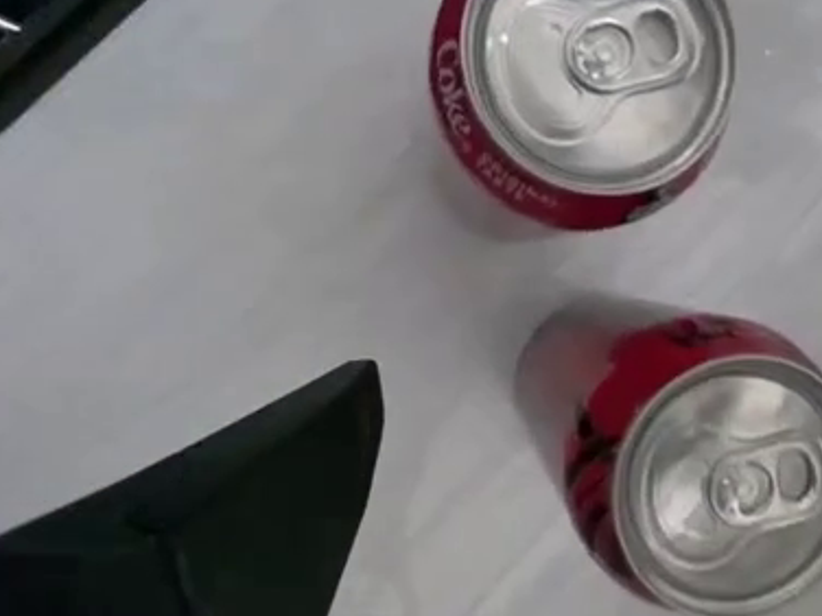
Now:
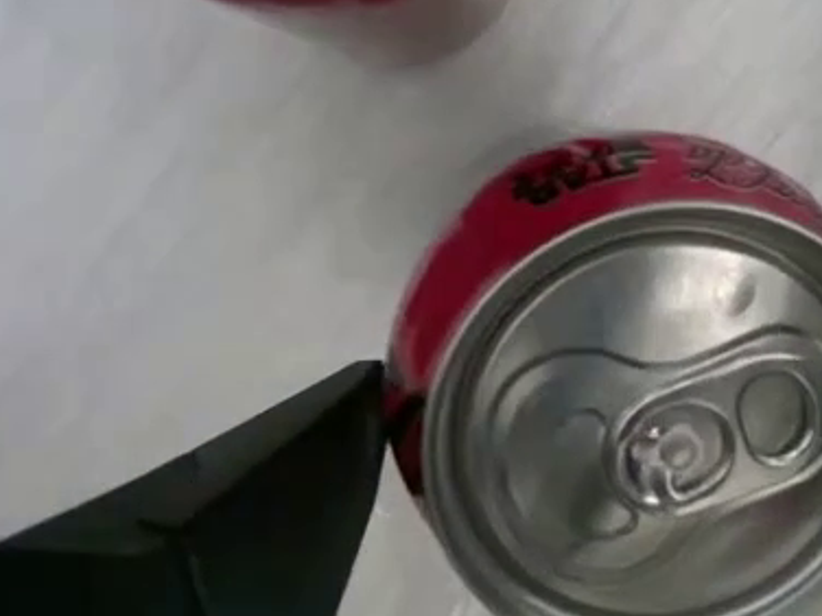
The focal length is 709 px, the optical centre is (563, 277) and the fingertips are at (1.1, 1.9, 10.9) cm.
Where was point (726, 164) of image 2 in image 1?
[771, 336]
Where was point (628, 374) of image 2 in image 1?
[723, 442]
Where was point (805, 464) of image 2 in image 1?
[809, 508]
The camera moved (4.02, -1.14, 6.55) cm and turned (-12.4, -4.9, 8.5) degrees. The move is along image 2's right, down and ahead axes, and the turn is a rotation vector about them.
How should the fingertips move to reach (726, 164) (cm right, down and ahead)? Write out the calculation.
Match in image 1: (771, 336)
Lens distortion: small
Corrected for the turn = (771, 336) rotated by (12.4, 4.9, -8.5) degrees = (836, 144)
Disparity in x = 836 - 726 = 110 px
Pixels from centre = 836 - 563 = 273 px
Depth = (focal length · move right - pixels from centre · move ahead) / disparity = (709 · 4.02 - 273 · 6.55) / 110 = (2850.18 - 1788.15) / 110 = 1062.03 / 110 = 9.7 cm
Right of the camera = (x - centre x) · depth / focal length = (726 - 563) · 9.7 / 709 = 2.2 cm
Down from the camera = (y - centre y) · depth / focal length = (164 - 277) · 9.7 / 709 = -1.5 cm
Offset = (right, down, depth) - fingertips = (2.2, -1.5, 9.7) - (1.1, 1.9, 10.9) = (1.1, -3.4, -1.2) cm
If I closed now, would that point be between the fingertips? no
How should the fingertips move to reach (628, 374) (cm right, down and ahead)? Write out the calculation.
Match in image 1: (723, 442)
Lens distortion: small
Corrected for the turn = (723, 442) rotated by (12.4, 4.9, -8.5) degrees = (795, 258)
Disparity in x = 795 - 628 = 167 px
Pixels from centre = 795 - 563 = 232 px
Depth = (focal length · move right - pixels from centre · move ahead) / disparity = (709 · 4.02 - 232 · 6.55) / 167 = (2850.18 - 1519.6) / 167 = 1330.58 / 167 = 8.0 cm
Right of the camera = (x - centre x) · depth / focal length = (628 - 563) · 8.0 / 709 = 0.7 cm
Down from the camera = (y - centre y) · depth / focal length = (374 - 277) · 8.0 / 709 = 1.1 cm
Offset = (right, down, depth) - fingertips = (0.7, 1.1, 8.0) - (1.1, 1.9, 10.9) = (-0.4, -0.8, -2.9) cm
If I closed now, would that point be between the fingertips? maybe
